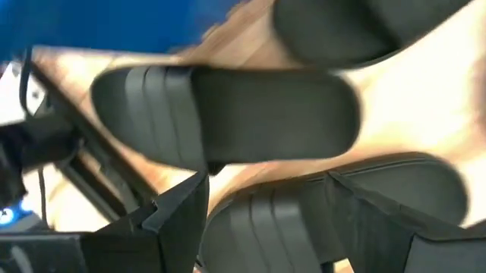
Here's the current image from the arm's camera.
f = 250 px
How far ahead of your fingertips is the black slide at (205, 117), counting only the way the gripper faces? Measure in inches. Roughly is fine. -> 5 inches.
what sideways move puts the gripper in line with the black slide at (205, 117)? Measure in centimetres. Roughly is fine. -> Left: 5 centimetres.
